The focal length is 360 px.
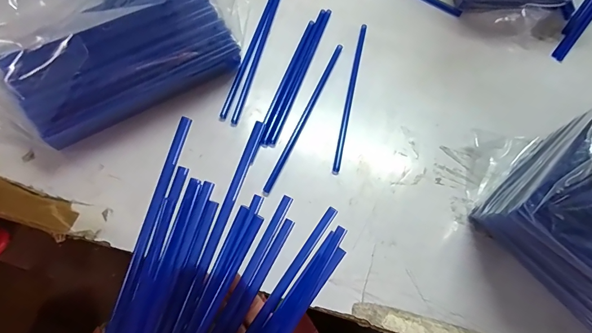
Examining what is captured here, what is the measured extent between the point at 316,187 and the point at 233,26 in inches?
10.89

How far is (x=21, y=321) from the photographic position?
27.93 inches

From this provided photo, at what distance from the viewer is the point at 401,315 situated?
363 mm

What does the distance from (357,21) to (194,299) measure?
0.45m

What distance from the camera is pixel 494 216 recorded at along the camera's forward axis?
360mm

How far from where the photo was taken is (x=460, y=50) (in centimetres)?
52.6

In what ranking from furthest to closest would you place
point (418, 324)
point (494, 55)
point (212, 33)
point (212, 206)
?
point (494, 55), point (212, 33), point (418, 324), point (212, 206)

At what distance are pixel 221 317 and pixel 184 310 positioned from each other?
0.092 ft

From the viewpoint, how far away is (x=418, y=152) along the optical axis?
1.484 feet

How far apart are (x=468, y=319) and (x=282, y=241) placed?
0.740 feet

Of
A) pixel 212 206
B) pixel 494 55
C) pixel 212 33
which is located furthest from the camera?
pixel 494 55

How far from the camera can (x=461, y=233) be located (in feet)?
1.33

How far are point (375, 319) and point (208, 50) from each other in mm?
369

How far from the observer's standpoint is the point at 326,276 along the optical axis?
28.5 cm

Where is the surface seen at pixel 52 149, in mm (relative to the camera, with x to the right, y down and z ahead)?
(-290, -20, 426)

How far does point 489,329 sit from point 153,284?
0.33 meters

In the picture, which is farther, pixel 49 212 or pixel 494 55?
pixel 494 55

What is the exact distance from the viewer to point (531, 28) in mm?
550

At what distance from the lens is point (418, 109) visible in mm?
483

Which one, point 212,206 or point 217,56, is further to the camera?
point 217,56

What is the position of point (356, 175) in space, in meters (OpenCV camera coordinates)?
(0.073, 0.011, 0.432)

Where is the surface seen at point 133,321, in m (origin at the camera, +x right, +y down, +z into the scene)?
(-0.120, 0.115, 0.265)

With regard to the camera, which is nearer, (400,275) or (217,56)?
(400,275)
